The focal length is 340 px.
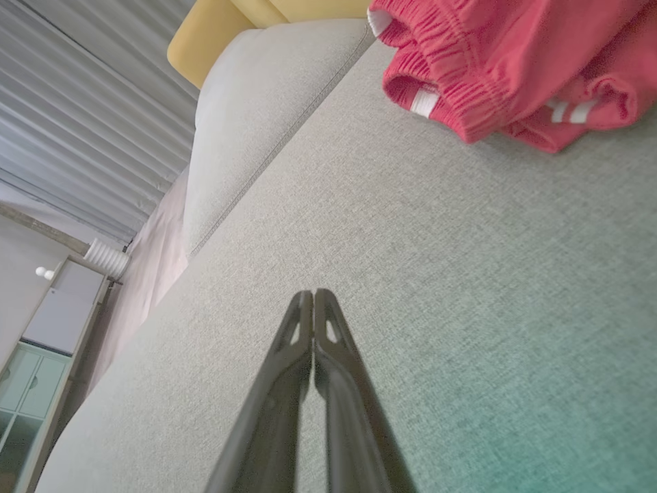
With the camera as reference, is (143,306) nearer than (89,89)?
Yes

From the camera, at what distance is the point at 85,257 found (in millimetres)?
2803

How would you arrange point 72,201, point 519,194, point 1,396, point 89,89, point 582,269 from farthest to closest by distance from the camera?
point 72,201, point 89,89, point 1,396, point 519,194, point 582,269

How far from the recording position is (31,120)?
117.06 inches

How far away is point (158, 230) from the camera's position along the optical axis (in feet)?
9.410

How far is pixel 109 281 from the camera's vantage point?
9.352 ft

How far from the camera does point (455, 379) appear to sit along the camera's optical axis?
0.414 ft

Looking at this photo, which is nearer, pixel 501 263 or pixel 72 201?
pixel 501 263

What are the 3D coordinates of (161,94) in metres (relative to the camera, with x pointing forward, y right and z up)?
(3.193, -1.582, 1.432)

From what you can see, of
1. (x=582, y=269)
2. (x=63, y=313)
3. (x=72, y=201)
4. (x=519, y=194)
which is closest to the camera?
(x=582, y=269)

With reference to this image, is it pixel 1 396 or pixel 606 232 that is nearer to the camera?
pixel 606 232

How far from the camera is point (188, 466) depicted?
0.659ft

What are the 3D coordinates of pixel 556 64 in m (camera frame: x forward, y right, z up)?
(0.130, 0.083, 0.067)

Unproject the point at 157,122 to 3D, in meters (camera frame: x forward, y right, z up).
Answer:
(3.297, -1.675, 1.217)

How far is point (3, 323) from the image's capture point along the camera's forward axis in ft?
7.218

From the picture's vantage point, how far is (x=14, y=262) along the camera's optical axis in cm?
259.5

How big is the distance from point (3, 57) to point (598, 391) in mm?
4171

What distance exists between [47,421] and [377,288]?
240.5 centimetres

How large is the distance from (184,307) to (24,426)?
7.259 ft

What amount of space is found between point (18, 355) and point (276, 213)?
246.3cm

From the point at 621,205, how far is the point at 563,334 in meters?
0.050

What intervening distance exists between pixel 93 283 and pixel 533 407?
324.4 cm

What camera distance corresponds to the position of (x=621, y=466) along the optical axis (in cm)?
8.7
